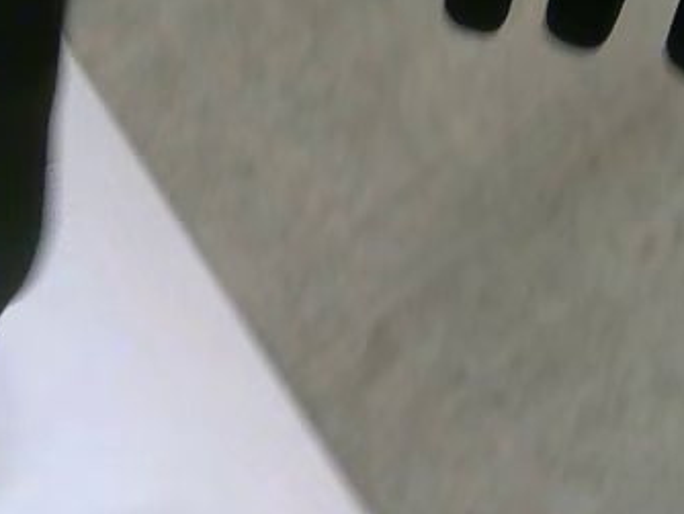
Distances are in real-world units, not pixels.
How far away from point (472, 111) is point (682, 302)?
251 mm

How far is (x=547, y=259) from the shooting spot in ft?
2.317

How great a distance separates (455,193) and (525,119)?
9.1 cm

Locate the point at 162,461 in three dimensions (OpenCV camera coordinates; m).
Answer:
(-0.125, 0.143, 0.570)

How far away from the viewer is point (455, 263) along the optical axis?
74.2 cm

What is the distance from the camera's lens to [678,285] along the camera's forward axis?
65.7 centimetres

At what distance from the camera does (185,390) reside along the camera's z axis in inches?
25.94

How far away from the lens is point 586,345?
685 mm

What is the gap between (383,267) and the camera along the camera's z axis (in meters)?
0.773

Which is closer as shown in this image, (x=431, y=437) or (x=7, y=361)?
(x=7, y=361)

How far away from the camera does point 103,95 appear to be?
945 millimetres

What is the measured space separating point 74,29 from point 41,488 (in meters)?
0.666

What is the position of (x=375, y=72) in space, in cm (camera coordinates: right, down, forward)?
(3.4, -18.2, 79.4)

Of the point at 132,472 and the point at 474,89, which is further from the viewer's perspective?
the point at 474,89

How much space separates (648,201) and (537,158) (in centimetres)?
10.3

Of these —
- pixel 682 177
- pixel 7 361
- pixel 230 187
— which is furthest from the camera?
pixel 230 187

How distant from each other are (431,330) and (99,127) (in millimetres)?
427

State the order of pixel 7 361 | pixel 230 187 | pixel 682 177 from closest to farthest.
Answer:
pixel 7 361 < pixel 682 177 < pixel 230 187

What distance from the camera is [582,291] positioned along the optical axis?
27.19 inches

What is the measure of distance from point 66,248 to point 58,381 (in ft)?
0.512

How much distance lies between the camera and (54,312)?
59.0 cm

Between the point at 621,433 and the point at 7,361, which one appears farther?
the point at 621,433

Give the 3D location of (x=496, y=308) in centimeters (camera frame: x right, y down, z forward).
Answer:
(13.9, 4.6, 72.2)
